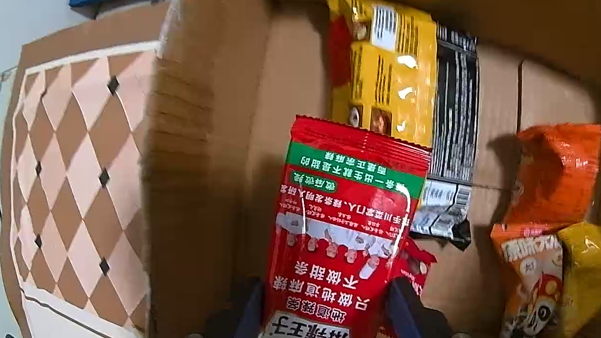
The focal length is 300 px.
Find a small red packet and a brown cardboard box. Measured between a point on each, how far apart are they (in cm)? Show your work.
Small red packet: at (351, 188), depth ≈ 10.8 cm
Brown cardboard box: at (242, 67), depth ≈ 16.1 cm
Gap across the image ≈ 9.5 cm
Depth gap = 16.1 - 10.8 = 5.3 cm
Distance = √(gap across the image² + depth gap²) = √(9.5² + 5.3²) = 10.9 cm
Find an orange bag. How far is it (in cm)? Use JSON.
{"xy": [560, 157], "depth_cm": 15.1}
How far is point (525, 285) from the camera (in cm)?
16.9
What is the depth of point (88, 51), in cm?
20.0
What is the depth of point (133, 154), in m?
0.211
